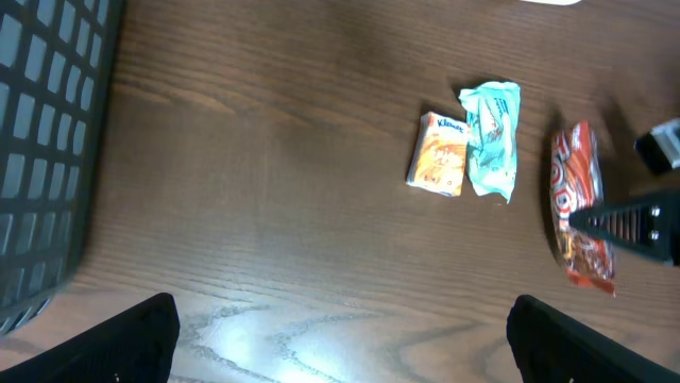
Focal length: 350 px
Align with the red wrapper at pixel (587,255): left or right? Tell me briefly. My answer: right.
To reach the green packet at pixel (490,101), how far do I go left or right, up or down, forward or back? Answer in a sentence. The move is 14.4 centimetres right, 0.4 centimetres up and 27.0 centimetres forward.
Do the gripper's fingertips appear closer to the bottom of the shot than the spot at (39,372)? No.
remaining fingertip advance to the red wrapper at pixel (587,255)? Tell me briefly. About 21.5 centimetres along the axis.
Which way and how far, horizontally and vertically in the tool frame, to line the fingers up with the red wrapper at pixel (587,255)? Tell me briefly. Go 25.0 centimetres right and 14.0 centimetres down.
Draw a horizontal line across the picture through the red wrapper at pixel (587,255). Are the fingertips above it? No.
